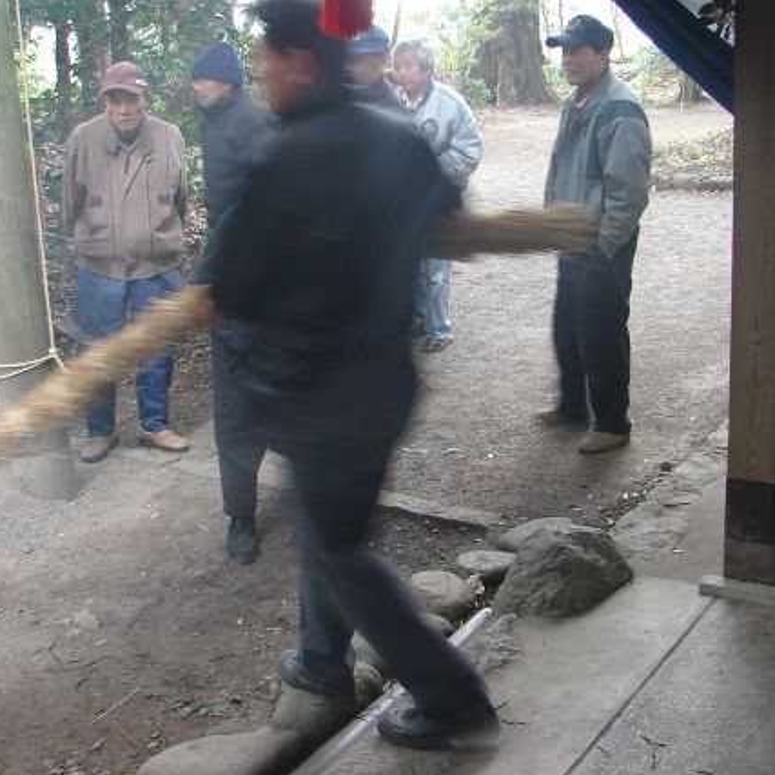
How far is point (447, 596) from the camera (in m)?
4.09
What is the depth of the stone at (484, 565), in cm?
434.4
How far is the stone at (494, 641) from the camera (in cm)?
355.5
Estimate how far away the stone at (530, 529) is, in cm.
452.7
